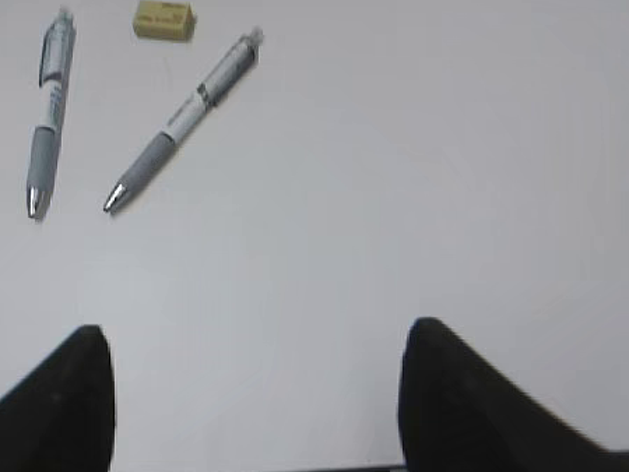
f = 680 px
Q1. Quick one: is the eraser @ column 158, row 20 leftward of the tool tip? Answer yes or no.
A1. yes

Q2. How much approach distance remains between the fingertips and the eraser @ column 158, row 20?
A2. 13.0 in or so.

